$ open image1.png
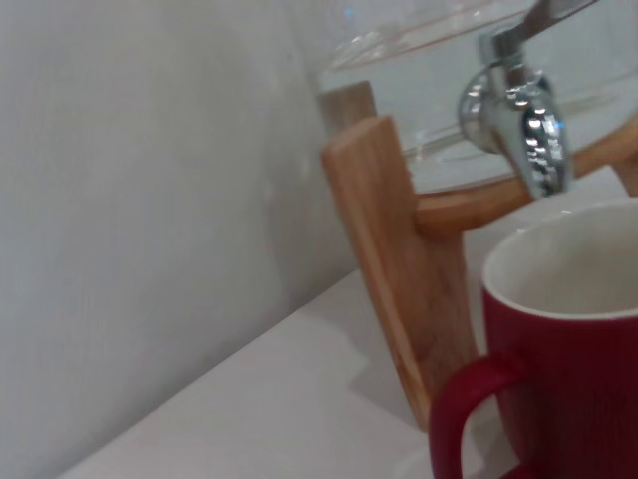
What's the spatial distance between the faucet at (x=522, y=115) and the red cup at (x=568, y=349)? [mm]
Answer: 78 millimetres
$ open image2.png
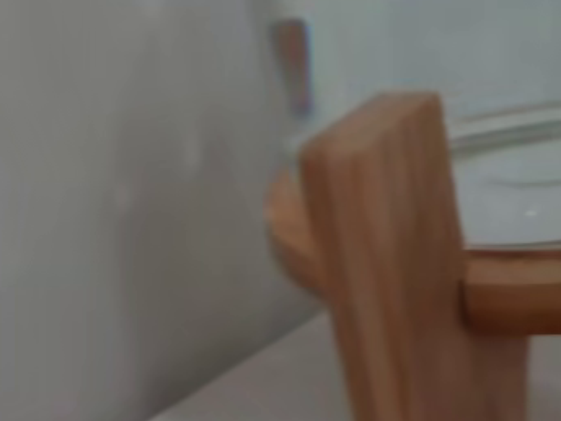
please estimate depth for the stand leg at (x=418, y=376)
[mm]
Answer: 205 millimetres
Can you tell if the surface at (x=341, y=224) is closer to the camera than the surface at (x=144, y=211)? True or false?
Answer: True
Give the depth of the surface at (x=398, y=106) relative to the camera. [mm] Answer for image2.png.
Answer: 200 millimetres
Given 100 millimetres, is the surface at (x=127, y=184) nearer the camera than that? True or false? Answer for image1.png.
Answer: False
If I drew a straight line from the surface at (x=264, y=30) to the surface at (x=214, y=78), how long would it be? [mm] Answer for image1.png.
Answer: 51 millimetres
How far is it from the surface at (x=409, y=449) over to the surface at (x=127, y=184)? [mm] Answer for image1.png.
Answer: 224 millimetres
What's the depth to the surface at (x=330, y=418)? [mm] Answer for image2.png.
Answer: 361 millimetres
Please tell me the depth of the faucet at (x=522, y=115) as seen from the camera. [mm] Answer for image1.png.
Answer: 202 millimetres
